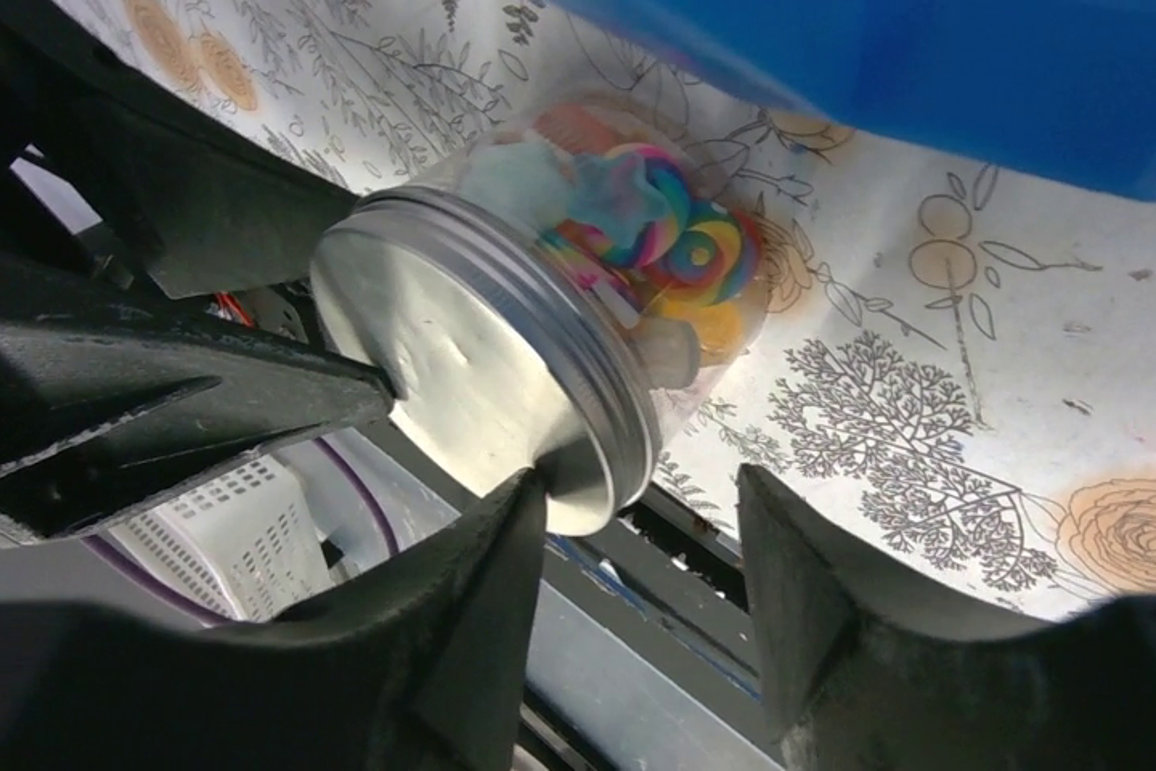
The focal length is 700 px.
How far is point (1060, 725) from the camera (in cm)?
3.9
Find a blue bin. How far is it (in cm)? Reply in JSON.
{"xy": [1090, 92], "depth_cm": 5.6}
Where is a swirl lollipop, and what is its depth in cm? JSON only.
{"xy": [702, 272], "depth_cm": 13.9}
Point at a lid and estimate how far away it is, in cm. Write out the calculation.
Pixel: (447, 305)
Edges: (347, 219), (630, 502)
Size in the image = sqrt((630 - 347)**2 + (502 - 219)**2) = 400 px
Physical size ~ 7.5 cm
Distance from the camera = focal length * physical size / size in the image = 700 * 7.5 / 400 = 13.1 cm
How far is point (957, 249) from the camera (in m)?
0.131
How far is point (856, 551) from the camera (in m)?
0.095
